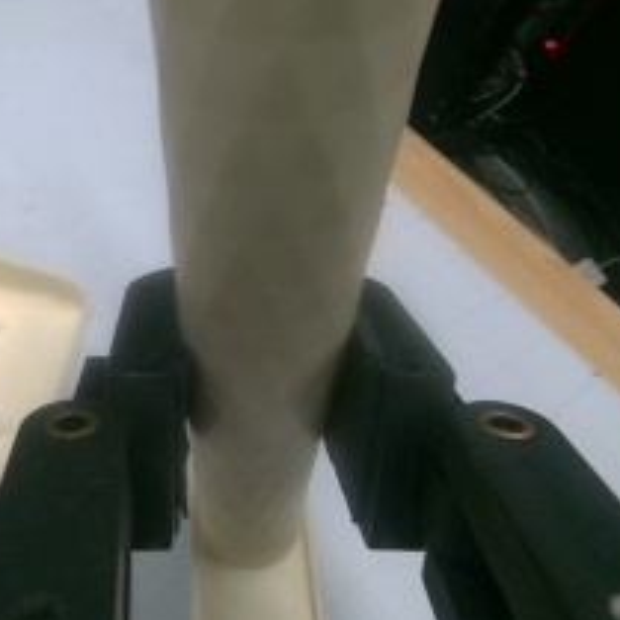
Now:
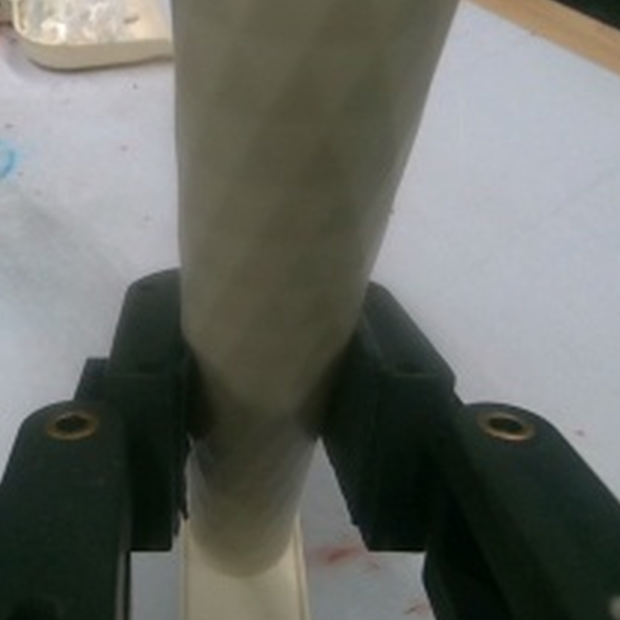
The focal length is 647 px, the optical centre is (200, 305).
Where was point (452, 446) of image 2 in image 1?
on the gripper
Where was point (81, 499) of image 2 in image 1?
on the gripper
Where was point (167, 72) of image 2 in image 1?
hidden
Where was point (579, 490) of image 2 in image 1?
on the gripper
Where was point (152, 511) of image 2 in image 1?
on the gripper
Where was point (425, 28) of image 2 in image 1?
on the gripper
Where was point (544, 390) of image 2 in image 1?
out of view
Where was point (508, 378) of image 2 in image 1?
out of view
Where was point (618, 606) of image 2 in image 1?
on the gripper
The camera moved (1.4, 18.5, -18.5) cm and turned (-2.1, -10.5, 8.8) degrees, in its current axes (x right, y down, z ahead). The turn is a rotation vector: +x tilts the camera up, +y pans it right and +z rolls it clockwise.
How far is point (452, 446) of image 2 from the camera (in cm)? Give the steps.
In image 1: it moves with the camera, so can't triangulate
Depth: about 7.1 cm
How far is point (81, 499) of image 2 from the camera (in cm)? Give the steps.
In image 1: it moves with the camera, so can't triangulate
Depth: about 6.0 cm
